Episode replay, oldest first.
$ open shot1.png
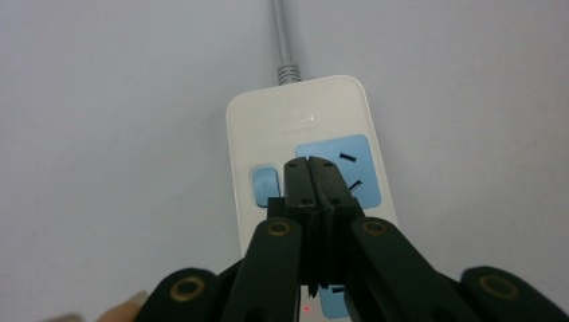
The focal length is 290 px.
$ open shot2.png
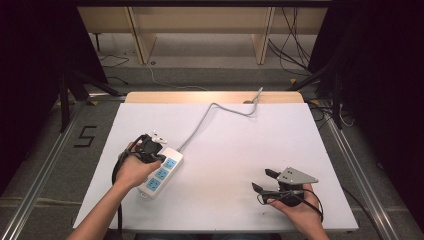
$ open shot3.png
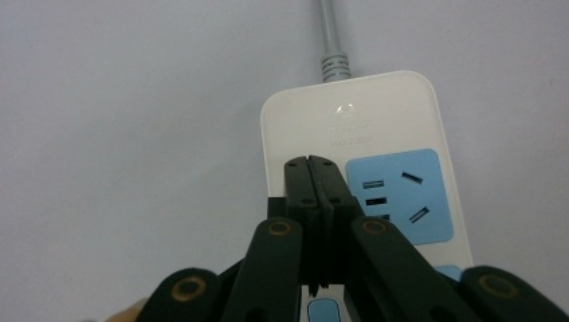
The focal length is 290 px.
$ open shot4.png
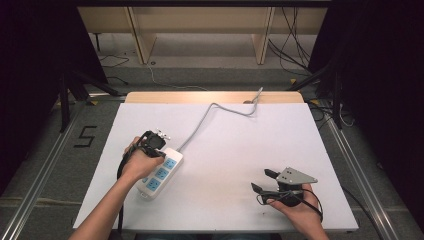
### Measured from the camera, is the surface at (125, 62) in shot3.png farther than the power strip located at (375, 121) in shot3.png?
Yes

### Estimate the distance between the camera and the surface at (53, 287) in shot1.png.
6.5 inches

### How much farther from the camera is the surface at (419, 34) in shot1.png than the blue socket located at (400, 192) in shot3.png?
2.8 inches

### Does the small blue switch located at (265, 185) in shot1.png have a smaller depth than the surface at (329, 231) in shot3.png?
No

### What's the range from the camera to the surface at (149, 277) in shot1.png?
6.4 inches

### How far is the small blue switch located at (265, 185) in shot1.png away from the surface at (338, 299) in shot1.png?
2.3 inches

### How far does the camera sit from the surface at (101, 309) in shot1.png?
6.3 inches

